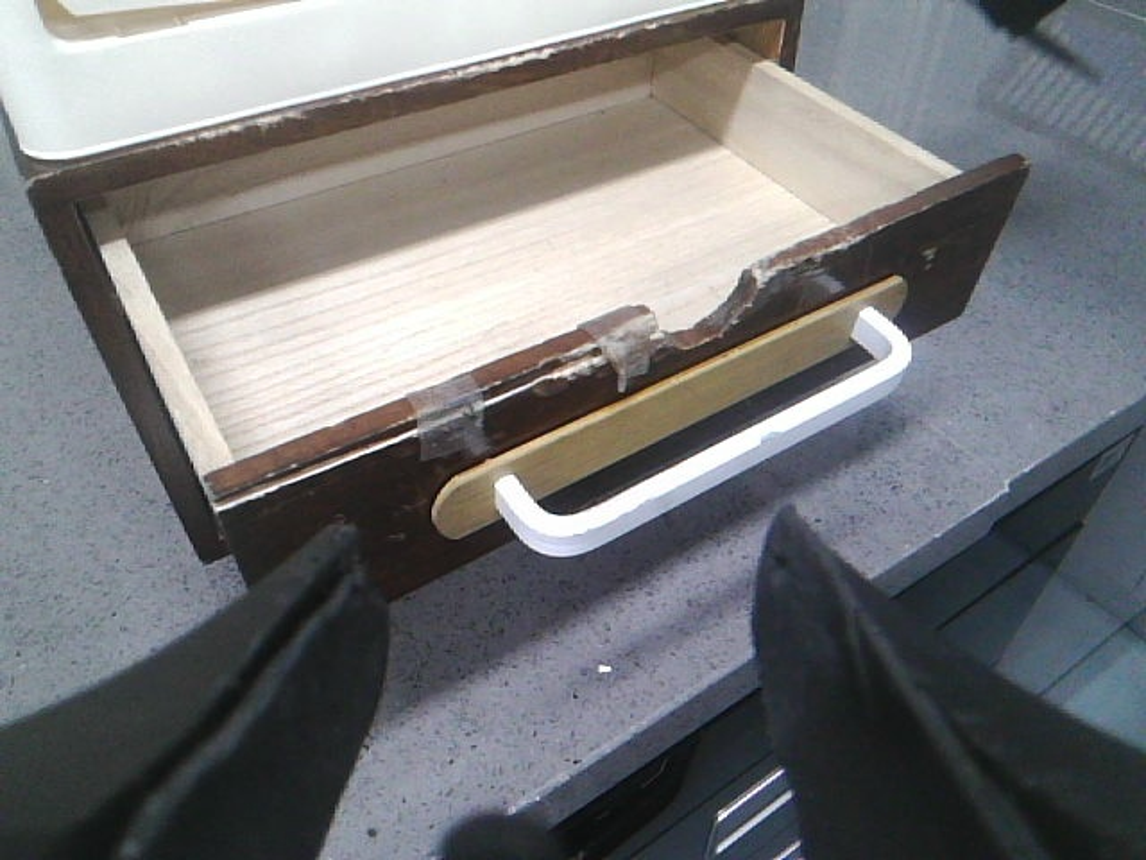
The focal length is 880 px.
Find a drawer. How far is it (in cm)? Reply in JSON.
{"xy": [376, 309], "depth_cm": 37.8}
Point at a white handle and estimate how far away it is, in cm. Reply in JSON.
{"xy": [563, 536], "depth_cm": 25.5}
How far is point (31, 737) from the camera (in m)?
0.067
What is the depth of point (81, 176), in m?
0.293
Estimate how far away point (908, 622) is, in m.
0.088
